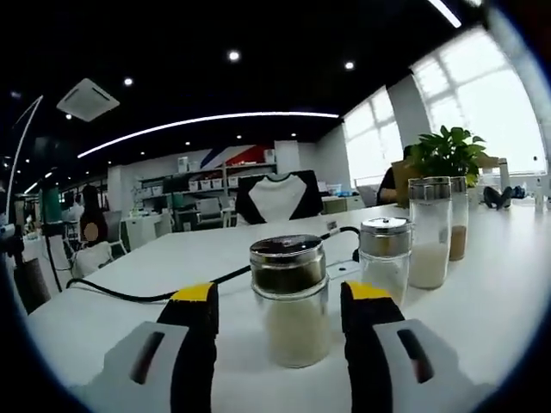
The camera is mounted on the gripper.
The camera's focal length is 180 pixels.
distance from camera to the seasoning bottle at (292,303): 0.08 m
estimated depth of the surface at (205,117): 3.05 m
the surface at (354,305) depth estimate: 0.07 m
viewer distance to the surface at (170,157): 4.47 m
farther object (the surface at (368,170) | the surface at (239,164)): The surface at (239,164)
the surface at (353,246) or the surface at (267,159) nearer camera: The surface at (353,246)
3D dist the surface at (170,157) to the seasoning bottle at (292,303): 5.66 m
